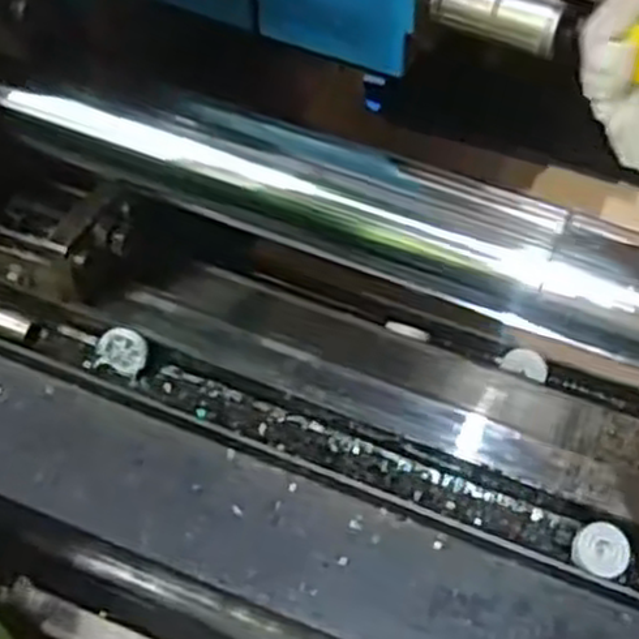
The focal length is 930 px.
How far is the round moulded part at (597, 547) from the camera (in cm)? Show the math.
Edges: (570, 551), (632, 551)
True span ≈ 3.4 cm
Span in pixels = 632 - 570 = 62 px
Depth = focal length * true span / span in pixels = 930 * 3.4 / 62 = 51.0 cm
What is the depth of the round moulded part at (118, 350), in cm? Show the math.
Edges: (94, 352), (149, 352)
True span ≈ 3.4 cm
Span in pixels = 149 - 94 = 55 px
Depth = focal length * true span / span in pixels = 930 * 3.4 / 55 = 57.5 cm
